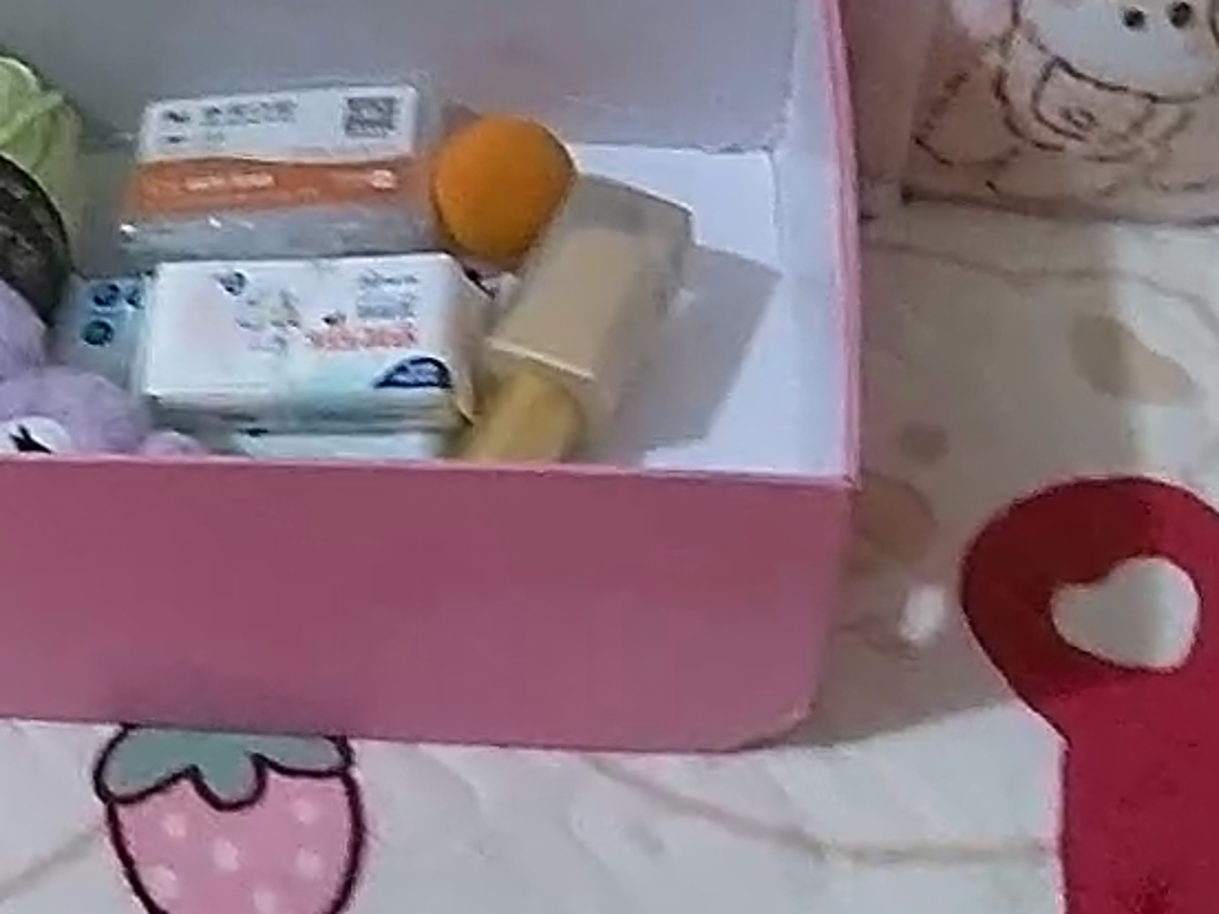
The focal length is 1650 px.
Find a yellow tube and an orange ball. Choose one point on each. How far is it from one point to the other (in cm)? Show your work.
Yellow tube: pixel (577, 336), depth ≈ 40.5 cm
Orange ball: pixel (500, 179), depth ≈ 43.4 cm
Difference across the image ≈ 5.1 cm
Depth difference = 43.4 - 40.5 = 2.9 cm
Straight-line distance = √(difference across the image² + depth difference²) = √(5.1² + 2.9²) = 5.9 cm
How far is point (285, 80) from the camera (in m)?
0.47
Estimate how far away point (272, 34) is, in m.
0.46
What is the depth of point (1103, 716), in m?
0.37
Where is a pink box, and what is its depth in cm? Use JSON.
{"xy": [219, 606], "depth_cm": 33.6}
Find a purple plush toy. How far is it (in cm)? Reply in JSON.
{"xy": [27, 398], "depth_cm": 37.7}
